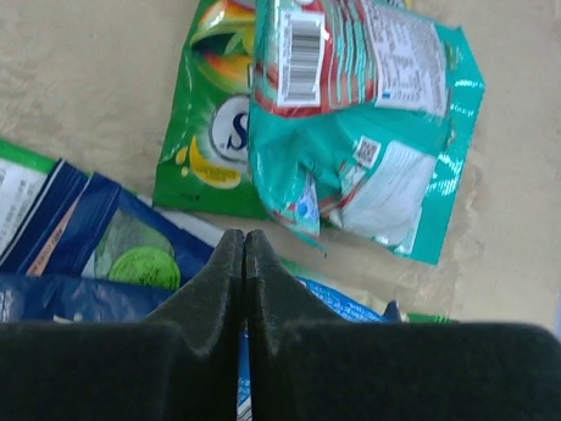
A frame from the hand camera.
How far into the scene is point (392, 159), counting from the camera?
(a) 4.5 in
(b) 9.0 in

b

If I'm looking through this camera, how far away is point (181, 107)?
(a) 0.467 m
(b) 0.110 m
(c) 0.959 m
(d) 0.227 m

d

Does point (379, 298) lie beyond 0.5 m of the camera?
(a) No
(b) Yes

a

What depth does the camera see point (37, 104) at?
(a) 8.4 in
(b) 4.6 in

a

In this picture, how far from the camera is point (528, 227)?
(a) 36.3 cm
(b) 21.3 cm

a

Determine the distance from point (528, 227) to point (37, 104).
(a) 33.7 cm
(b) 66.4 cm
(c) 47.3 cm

a

